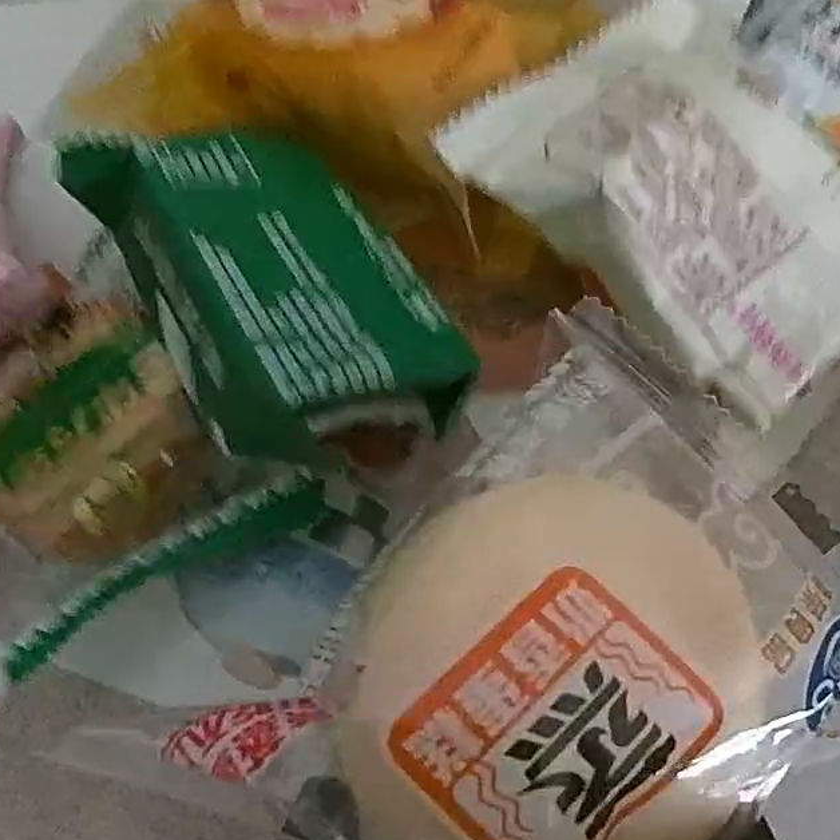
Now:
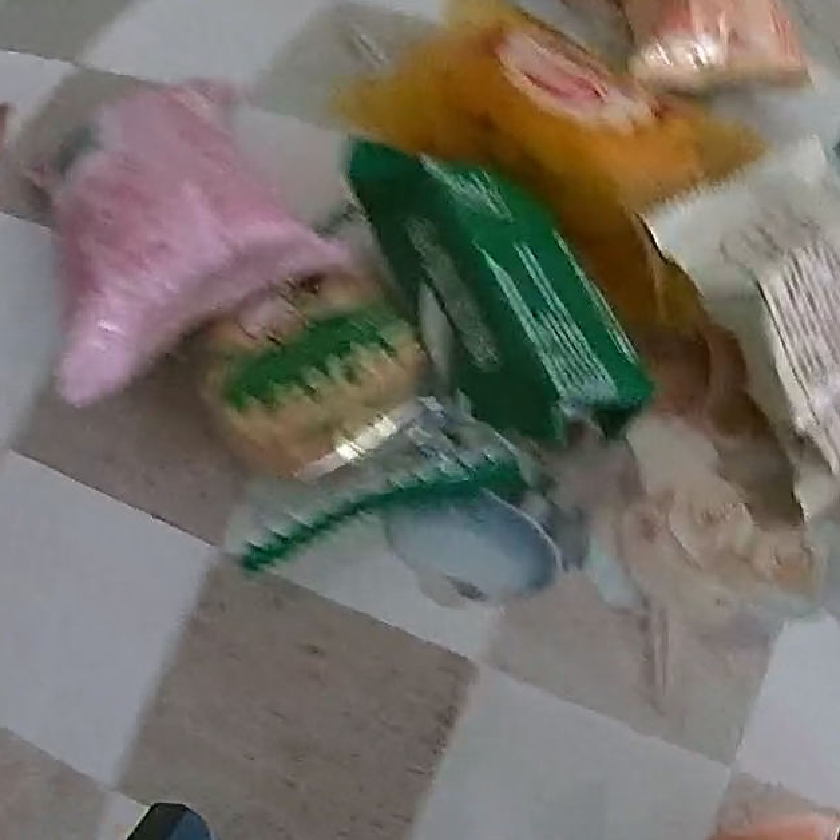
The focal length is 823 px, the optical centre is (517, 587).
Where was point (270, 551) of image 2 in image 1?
[35, 649]
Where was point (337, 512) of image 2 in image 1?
[103, 593]
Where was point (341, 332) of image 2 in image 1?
[87, 375]
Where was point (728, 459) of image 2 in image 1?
[617, 435]
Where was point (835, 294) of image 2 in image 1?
[724, 179]
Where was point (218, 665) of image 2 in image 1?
[26, 781]
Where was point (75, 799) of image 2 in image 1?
out of view
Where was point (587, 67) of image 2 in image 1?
out of view
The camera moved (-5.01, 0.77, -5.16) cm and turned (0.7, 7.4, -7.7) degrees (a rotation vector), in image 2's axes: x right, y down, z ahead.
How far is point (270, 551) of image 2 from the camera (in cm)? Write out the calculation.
In image 1: (35, 649)
Lens distortion: too large to triangulate
Depth by eye ≈ 16.5 cm
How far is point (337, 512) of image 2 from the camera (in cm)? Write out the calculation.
In image 1: (103, 593)
Lens distortion: too large to triangulate
Depth by eye ≈ 16.9 cm
